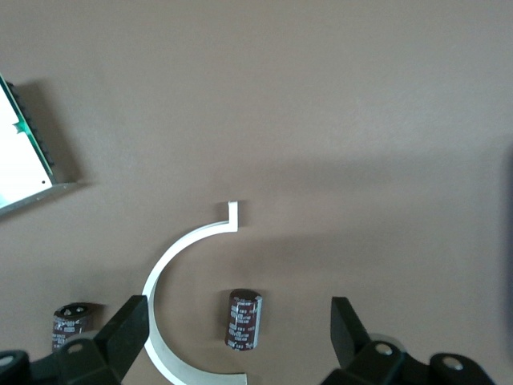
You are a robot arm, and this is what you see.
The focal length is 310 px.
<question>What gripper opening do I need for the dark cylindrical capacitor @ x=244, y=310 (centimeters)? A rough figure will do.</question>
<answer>Just about 3 centimeters.</answer>
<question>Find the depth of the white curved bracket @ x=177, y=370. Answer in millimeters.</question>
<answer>Approximately 282 millimeters.</answer>
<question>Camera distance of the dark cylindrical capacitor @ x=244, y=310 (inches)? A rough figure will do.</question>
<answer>Estimated at 11 inches.</answer>
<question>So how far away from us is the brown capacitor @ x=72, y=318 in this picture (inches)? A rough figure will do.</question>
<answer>10 inches, roughly.</answer>
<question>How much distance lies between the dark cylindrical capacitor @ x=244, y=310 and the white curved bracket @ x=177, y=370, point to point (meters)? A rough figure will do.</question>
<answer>Looks like 0.09 meters.</answer>
